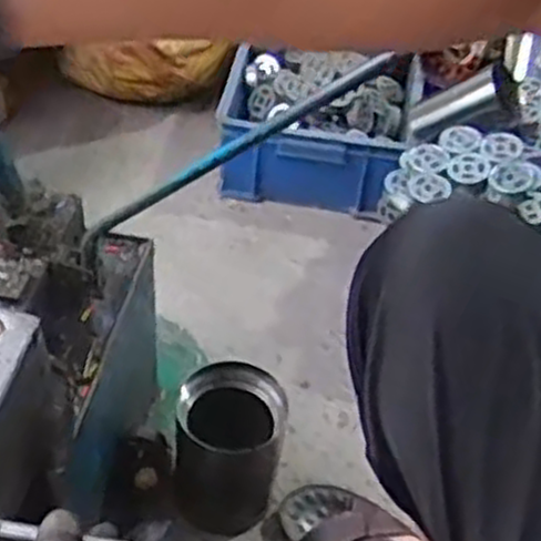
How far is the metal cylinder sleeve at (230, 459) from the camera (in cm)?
98.9
